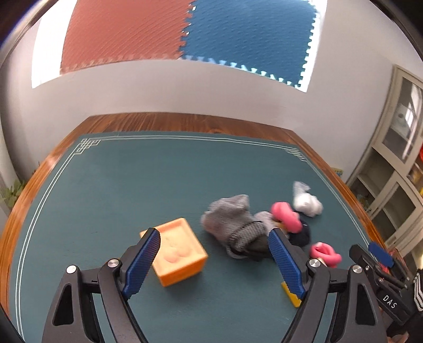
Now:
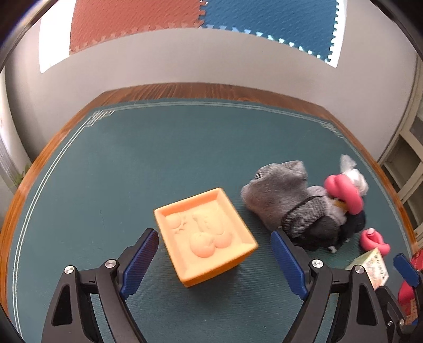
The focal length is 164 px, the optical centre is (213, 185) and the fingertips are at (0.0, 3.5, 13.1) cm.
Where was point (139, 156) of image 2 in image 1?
[123, 186]
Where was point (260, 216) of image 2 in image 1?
[214, 235]
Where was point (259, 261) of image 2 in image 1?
[215, 267]
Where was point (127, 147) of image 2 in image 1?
[113, 179]
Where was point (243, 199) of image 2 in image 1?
[202, 224]
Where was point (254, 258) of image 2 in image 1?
[211, 265]
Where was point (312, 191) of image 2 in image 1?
[257, 216]
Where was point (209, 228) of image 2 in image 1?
[175, 244]
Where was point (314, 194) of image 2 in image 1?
[255, 219]
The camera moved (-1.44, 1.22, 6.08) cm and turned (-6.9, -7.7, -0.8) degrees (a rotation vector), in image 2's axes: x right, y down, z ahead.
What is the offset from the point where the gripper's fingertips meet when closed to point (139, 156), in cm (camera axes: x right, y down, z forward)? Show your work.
Same point in image 1: (123, 186)
Lens distortion: too large to triangulate
Depth by eye ≈ 21.8 cm
Right of the camera ≈ -10.8 cm
Down from the camera ≈ -4.3 cm
From the fingertips = (right, down, depth) - fingertips = (-10.8, -4.3, 21.8) - (0.0, 3.5, 13.1) = (-10.8, -7.8, 8.7) cm
Is that point where the fingertips would close? no
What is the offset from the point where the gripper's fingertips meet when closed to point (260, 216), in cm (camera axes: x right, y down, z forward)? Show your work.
Same point in image 1: (214, 235)
Lens distortion: too large to triangulate
Depth by eye ≈ 14.4 cm
Right of the camera ≈ 4.3 cm
Down from the camera ≈ 2.8 cm
From the fingertips = (right, down, depth) - fingertips = (4.3, 2.8, 14.4) - (0.0, 3.5, 13.1) = (4.3, -0.7, 1.3) cm
Is that point where the fingertips would close? maybe
